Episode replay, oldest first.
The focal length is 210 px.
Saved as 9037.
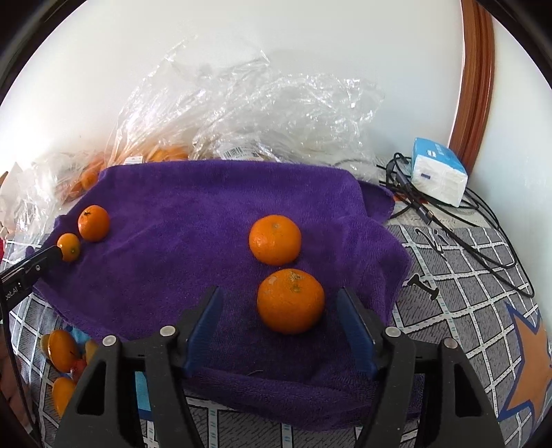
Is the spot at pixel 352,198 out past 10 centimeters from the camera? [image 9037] Yes.
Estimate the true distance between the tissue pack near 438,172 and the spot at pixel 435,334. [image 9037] ~22.6 centimeters.
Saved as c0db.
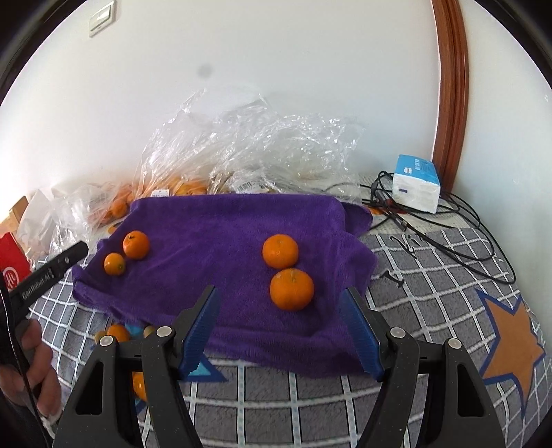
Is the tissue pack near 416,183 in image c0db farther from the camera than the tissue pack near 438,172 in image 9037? Yes.
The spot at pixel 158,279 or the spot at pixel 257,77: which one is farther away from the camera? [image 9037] The spot at pixel 257,77.
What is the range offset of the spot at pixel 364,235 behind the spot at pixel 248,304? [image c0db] ~7.1 centimeters.
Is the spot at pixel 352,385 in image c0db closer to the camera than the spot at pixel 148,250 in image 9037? Yes.
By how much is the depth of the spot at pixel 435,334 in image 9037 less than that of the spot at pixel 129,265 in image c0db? 13.3 centimeters.
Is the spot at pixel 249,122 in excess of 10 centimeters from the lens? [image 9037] Yes.
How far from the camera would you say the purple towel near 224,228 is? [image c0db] ~29.7 centimeters.
